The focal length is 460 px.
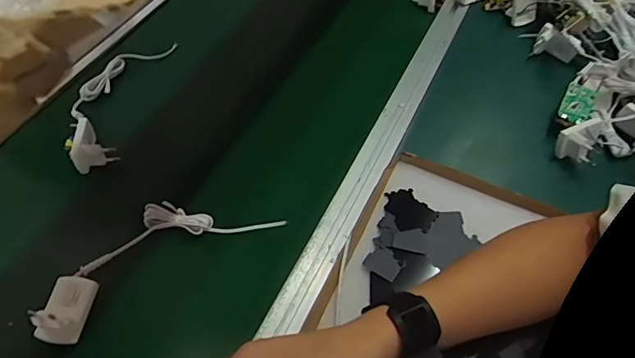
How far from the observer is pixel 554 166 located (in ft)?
1.92

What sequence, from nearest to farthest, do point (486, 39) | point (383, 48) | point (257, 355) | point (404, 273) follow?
1. point (257, 355)
2. point (404, 273)
3. point (383, 48)
4. point (486, 39)

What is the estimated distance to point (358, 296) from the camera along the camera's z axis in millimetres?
445

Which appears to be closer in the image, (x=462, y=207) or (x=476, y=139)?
(x=462, y=207)

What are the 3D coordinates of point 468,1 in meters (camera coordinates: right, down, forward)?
(0.250, -0.295, 0.769)

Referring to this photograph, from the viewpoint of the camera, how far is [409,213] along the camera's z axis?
505 millimetres

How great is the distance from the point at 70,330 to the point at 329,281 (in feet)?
0.80

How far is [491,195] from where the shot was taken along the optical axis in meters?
0.53

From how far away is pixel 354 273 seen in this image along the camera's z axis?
46.4cm

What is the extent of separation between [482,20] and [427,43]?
118 millimetres

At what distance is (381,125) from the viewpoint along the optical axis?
0.61 meters

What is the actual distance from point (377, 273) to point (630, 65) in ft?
1.54

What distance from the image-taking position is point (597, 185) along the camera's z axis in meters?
0.56

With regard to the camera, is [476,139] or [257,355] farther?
[476,139]

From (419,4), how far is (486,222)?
0.43 meters

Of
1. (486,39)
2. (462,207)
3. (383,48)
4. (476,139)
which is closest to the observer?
(462,207)

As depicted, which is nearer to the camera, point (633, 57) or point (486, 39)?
point (633, 57)

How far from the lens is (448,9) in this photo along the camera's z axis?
772mm

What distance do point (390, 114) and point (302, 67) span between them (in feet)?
0.49

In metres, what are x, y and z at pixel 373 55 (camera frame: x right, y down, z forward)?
(0.080, -0.177, 0.662)

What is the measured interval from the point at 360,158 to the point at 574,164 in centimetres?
26.6

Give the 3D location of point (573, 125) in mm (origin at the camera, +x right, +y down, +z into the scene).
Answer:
(320, -67, 577)

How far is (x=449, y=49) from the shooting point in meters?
0.71
